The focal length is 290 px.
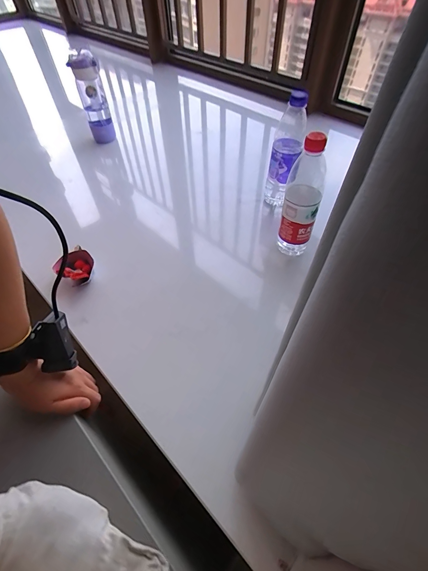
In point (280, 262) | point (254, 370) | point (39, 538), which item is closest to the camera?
point (39, 538)

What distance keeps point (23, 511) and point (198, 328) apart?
2.107 m

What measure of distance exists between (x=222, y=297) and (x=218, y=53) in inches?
61.56

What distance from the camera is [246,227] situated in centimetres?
163.1

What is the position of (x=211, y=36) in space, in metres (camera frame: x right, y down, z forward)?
(-0.008, -0.908, 1.053)

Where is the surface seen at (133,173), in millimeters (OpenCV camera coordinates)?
(-580, -809, 2085)

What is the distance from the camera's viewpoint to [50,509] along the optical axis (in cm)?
27.9

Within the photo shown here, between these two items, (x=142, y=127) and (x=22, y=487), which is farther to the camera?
(x=142, y=127)

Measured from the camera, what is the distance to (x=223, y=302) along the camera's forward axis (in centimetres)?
227.7

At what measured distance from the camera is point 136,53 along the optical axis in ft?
4.423

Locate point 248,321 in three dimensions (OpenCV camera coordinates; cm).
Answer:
(25.5, 26.5, 211.6)

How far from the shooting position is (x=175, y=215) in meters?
2.043

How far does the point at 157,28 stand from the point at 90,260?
1.215 meters

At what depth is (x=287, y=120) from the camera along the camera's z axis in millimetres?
992

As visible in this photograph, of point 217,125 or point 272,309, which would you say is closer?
point 217,125

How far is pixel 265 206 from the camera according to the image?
2.260 ft

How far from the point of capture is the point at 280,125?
40.90 inches

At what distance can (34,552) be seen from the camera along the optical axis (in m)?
0.260

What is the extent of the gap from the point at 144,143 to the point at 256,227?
0.906 m

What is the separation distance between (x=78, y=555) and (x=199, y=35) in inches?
57.56

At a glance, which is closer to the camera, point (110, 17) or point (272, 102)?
point (272, 102)

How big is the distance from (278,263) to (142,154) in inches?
45.05

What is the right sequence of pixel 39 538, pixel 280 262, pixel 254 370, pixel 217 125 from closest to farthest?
1. pixel 39 538
2. pixel 217 125
3. pixel 280 262
4. pixel 254 370
